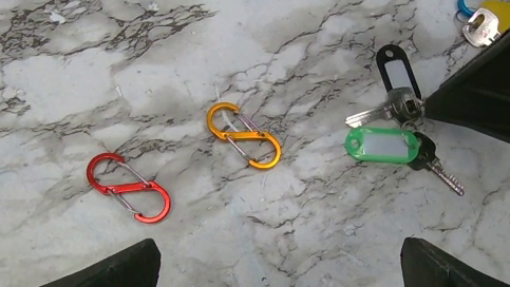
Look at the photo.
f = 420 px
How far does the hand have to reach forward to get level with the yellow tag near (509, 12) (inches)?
8

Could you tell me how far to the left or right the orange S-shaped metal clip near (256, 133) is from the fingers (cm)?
left 2

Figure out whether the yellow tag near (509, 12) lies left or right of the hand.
right

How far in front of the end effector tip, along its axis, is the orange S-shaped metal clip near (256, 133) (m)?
0.11

